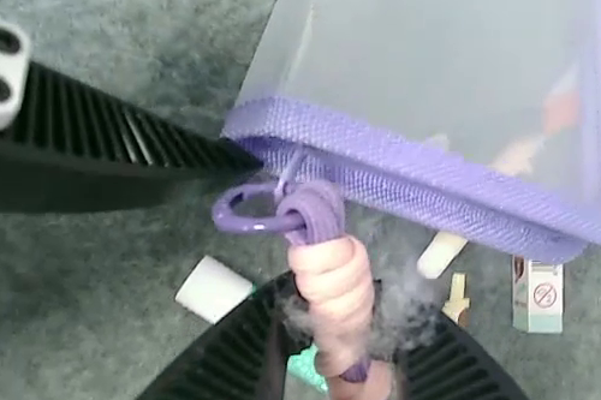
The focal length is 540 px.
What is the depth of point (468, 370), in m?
0.099
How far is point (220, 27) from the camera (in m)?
0.225
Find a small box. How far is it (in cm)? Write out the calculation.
Location: (537, 282)
Edge pixels: (512, 295), (563, 295)
Span in pixels = 563 − 512 = 51 px
Physical span ≈ 2.1 cm
Distance from the camera = focal length × physical span / span in pixels = 540 × 2.1 / 51 = 22.2 cm
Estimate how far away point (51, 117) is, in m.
0.109
